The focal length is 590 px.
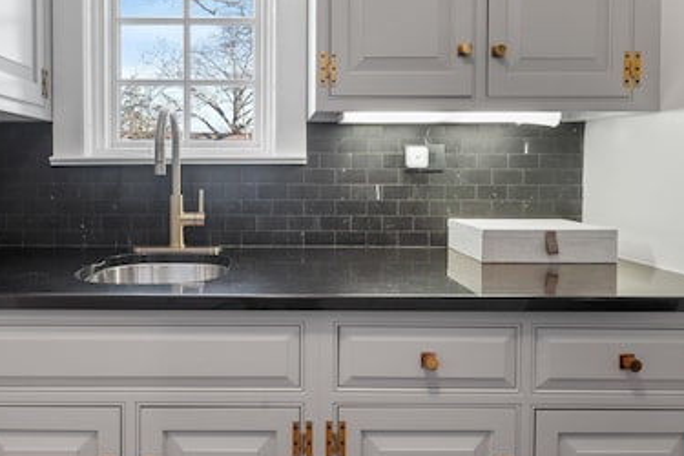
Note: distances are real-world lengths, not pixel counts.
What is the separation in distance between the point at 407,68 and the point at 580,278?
72 centimetres

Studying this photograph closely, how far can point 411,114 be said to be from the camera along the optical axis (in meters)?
1.86

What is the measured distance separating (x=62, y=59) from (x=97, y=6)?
225 millimetres

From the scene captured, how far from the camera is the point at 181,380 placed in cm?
134

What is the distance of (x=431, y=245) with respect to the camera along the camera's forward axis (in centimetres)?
214

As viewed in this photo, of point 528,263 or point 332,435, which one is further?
point 528,263

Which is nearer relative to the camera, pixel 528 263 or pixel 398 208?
pixel 528 263

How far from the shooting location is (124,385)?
1327 millimetres

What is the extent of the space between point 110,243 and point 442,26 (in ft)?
4.31

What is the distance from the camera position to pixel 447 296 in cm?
138

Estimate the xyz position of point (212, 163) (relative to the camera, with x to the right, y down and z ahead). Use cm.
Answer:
(-46, -23, 201)

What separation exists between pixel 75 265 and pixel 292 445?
83 centimetres

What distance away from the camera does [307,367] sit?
1.38m

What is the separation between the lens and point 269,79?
2.06 m

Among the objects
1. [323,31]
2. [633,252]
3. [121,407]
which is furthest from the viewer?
[633,252]

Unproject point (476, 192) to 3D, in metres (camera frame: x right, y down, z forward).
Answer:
(0.47, -0.13, 2.14)

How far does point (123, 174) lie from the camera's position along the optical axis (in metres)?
2.00

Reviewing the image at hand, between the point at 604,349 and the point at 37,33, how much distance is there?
182 centimetres

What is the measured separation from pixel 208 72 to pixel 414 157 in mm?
802

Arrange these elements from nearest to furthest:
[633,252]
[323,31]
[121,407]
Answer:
[121,407] < [323,31] < [633,252]

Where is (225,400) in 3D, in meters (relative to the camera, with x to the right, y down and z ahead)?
(-0.27, 0.39, 1.36)

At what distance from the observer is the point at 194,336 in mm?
1337

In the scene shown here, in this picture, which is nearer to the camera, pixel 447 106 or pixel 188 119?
pixel 447 106
